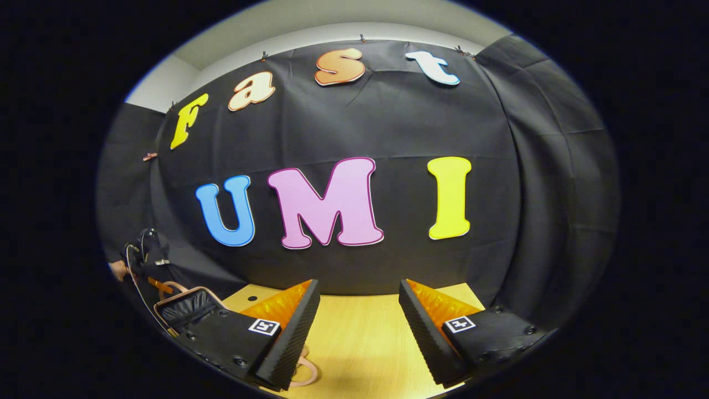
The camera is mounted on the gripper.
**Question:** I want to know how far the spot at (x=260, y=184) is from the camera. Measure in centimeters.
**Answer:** 55 centimeters

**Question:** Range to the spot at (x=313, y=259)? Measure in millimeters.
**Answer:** 600 millimeters

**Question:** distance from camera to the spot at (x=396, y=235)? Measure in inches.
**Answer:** 22 inches

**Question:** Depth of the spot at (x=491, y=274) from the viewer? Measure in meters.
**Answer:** 0.58 meters

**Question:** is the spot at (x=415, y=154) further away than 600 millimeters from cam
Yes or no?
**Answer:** no

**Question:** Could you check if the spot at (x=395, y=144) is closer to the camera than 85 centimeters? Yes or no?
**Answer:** yes

